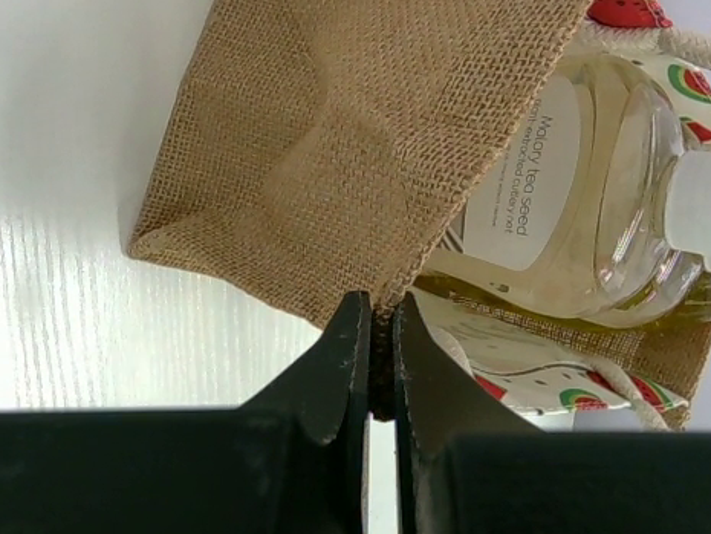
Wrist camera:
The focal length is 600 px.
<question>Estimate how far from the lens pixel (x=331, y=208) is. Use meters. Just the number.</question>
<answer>0.166</answer>
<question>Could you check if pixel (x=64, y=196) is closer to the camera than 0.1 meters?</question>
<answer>No</answer>
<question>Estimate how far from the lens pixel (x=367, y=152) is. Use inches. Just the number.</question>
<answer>6.3</answer>
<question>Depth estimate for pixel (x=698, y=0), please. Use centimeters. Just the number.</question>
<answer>50.1</answer>
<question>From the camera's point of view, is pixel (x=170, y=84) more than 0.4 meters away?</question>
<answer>No</answer>
